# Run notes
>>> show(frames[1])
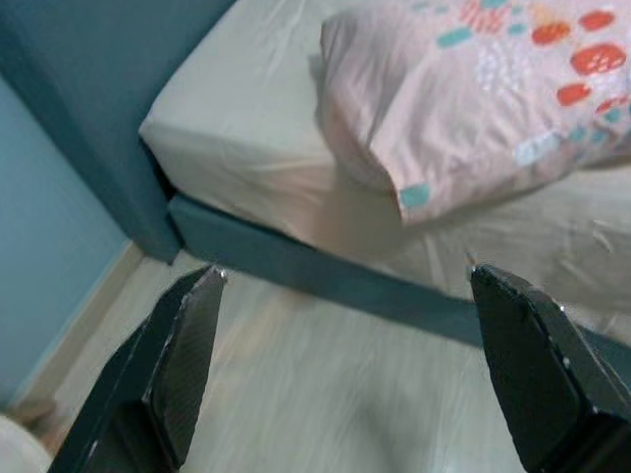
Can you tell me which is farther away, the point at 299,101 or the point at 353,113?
point at 299,101
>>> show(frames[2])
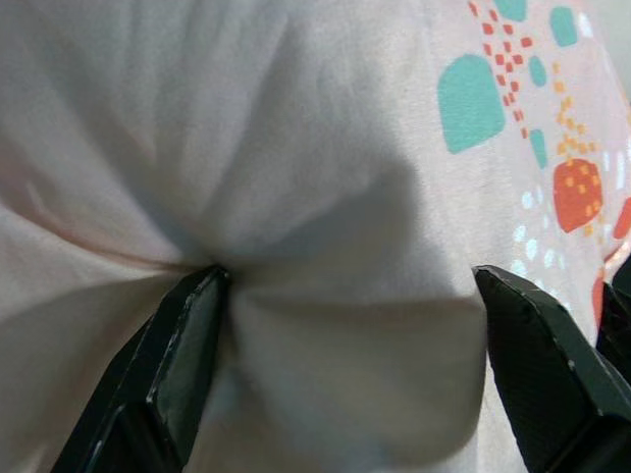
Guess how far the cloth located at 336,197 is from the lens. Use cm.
8.4
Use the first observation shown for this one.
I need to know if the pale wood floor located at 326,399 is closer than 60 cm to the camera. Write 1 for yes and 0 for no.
0
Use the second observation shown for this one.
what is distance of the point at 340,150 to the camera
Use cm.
7.8
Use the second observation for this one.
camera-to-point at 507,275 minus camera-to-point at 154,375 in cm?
2.4
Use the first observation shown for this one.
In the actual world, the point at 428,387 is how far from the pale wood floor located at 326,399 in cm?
19.5
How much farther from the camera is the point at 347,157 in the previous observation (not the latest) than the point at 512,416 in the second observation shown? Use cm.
45.3
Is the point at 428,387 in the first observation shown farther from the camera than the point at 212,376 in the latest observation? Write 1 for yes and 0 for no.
1
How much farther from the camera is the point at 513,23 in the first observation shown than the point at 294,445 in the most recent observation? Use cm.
37.3
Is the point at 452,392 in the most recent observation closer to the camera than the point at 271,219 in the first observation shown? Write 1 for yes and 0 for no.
1
